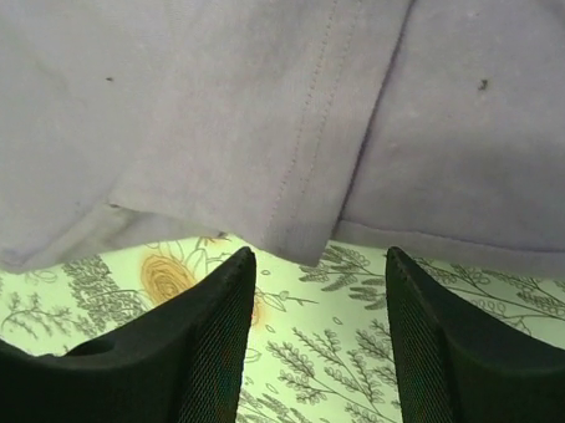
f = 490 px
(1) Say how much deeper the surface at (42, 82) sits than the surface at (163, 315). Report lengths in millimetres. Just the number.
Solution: 139
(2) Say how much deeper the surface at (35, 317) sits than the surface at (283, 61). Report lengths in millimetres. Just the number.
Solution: 188
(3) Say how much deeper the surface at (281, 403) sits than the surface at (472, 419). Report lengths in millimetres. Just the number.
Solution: 177
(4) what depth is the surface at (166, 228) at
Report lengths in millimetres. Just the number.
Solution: 229
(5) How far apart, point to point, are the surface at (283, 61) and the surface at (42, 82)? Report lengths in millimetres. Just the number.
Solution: 135
